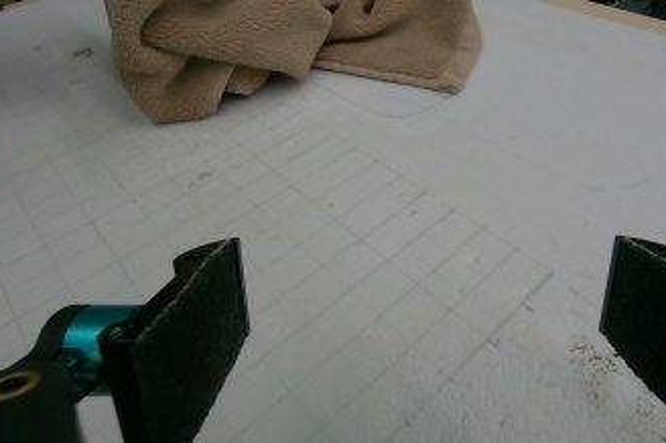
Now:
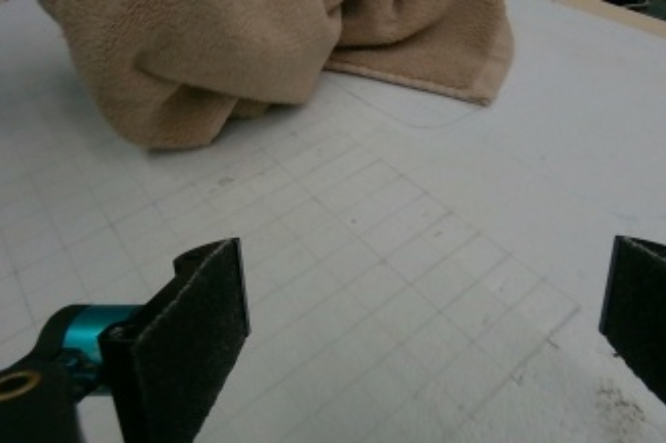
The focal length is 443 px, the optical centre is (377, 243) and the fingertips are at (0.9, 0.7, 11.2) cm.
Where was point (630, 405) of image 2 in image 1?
[603, 359]
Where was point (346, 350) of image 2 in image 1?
[326, 325]
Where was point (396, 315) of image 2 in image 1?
[375, 290]
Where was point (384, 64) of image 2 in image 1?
[356, 58]
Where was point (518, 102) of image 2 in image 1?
[487, 89]
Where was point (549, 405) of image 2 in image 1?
[525, 364]
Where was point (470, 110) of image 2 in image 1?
[440, 99]
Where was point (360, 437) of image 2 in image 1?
[342, 405]
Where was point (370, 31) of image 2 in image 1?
[342, 27]
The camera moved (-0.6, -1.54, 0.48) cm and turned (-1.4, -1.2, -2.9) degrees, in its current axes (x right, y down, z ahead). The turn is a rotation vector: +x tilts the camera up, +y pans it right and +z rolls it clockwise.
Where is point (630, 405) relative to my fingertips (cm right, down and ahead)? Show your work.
In image 1: (603, 359)
Lens distortion: small
Without the rotation = (603, 359) rotated by (1.4, 1.2, 2.9) degrees = (607, 360)
Shift in y = 360 - 405 = -45 px
Pixels from centre = 360 - 243 = 117 px
Depth = (focal length × move down - pixels from centre × move ahead) / shift = (443 × (-1.54) - 117 × 0.48) / (-45) = (-682.22 - 56.16) / (-45) = -738.38 / (-45) = 16.4 cm
Right of the camera ≈ 9.5 cm
Down from the camera ≈ 6.1 cm
Offset = (right, down, depth) - fingertips = (9.5, 6.1, 16.4) - (0.9, 0.7, 11.2) = (8.6, 5.4, 5.2) cm
Between the fingers? no
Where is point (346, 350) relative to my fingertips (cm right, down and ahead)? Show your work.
In image 1: (326, 325)
Lens distortion: small
Without the rotation = (326, 325) rotated by (1.4, 1.2, 2.9) degrees = (332, 311)
Shift in y = 311 - 350 = -39 px
Pixels from centre = 311 - 243 = 68 px
Depth = (focal length × move down - pixels from centre × move ahead) / shift = (443 × (-1.54) - 68 × 0.48) / (-39) = (-682.22 - 32.64) / (-39) = -714.86 / (-39) = 18.3 cm
Right of the camera = (x - centre x) × depth / focal length = (346 - 377) × 18.3 / 443 = -1.3 cm
Down from the camera = (y - centre y) × depth / focal length = (350 - 243) × 18.3 / 443 = 4.4 cm
Offset = (right, down, depth) - fingertips = (-1.3, 4.4, 18.3) - (0.9, 0.7, 11.2) = (-2.2, 3.7, 7.1) cm
Between the fingers? no
